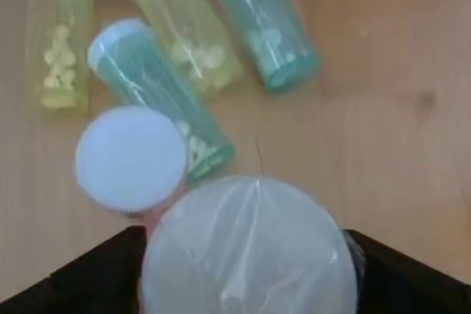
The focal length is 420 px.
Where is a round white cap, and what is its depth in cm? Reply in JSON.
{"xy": [121, 28], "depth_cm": 15.2}
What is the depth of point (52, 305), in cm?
6.6
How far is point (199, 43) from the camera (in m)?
0.173
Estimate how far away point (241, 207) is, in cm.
8.9
